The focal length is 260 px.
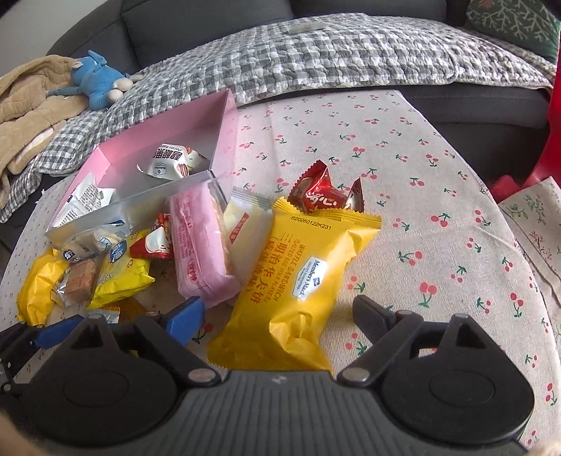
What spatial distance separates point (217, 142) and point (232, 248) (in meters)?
0.105

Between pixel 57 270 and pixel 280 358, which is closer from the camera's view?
pixel 280 358

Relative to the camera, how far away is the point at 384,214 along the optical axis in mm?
196

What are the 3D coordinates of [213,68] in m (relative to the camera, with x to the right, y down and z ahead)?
(-0.109, -0.286, 0.364)

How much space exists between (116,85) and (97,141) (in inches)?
11.51

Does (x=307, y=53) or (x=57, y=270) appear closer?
(x=57, y=270)

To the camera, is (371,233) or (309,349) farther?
(371,233)

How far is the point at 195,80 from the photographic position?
37.2cm

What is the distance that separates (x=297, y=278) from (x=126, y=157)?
395mm

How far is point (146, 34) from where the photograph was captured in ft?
1.994

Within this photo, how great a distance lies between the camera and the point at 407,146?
23.9cm

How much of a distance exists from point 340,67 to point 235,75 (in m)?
0.163

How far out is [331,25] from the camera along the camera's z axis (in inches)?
15.92

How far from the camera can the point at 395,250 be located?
17.4 cm

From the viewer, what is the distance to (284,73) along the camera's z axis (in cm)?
33.3

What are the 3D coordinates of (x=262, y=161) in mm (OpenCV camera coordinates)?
(-17, -82, 271)

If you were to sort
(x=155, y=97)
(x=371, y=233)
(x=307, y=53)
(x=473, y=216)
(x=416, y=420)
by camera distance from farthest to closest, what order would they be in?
(x=155, y=97) > (x=307, y=53) > (x=473, y=216) > (x=371, y=233) > (x=416, y=420)

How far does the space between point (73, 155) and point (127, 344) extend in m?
0.620

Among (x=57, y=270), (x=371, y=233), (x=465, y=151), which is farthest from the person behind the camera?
(x=465, y=151)

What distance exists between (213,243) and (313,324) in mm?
79

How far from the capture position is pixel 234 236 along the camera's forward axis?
198 millimetres

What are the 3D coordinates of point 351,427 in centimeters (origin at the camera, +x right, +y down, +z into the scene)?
(1.4, 3.6, 3.9)

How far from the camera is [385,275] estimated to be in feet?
0.542
